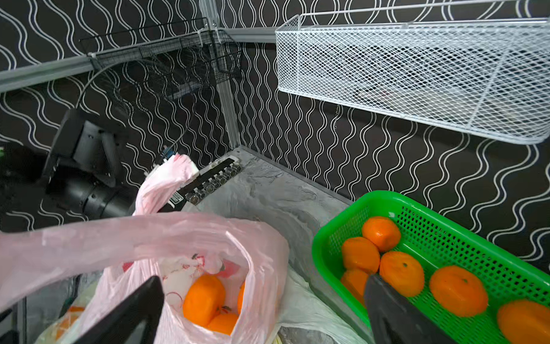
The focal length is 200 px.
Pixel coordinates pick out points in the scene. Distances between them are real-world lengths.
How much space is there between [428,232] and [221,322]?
44.0 centimetres

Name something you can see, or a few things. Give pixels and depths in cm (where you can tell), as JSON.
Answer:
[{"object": "pink bag", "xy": [141, 240]}, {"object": "green basket", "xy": [441, 233], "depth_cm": 42.5}]

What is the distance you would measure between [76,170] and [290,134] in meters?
0.55

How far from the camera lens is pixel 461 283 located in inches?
14.57

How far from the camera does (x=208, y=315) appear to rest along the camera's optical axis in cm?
33.0

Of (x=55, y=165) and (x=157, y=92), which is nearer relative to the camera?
(x=55, y=165)

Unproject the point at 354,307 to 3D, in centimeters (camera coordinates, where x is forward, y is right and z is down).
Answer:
(31.6, 12.0, 19.2)

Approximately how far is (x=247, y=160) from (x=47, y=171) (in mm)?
593

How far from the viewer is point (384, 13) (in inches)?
14.57

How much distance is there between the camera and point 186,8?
23.93 inches

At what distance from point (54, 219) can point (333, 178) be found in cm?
80.8

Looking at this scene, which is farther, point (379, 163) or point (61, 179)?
point (379, 163)

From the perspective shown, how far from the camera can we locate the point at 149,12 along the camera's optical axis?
1.773 ft

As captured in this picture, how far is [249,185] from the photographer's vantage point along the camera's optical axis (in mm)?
685

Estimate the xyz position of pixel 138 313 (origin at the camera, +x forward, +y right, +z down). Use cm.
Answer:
(7.5, -5.2, 5.0)

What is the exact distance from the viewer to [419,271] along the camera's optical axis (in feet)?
1.28

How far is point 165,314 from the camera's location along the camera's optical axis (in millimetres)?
235
